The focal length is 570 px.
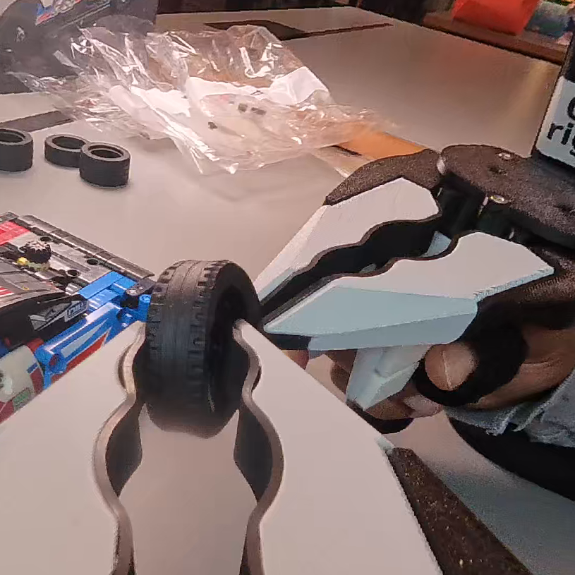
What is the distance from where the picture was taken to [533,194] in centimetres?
23.1

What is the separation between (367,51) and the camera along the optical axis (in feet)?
4.116

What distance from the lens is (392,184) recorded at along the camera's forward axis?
0.746 ft

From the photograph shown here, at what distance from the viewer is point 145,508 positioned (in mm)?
228

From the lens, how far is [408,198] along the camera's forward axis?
0.220m

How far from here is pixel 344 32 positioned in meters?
1.403

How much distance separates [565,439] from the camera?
302mm
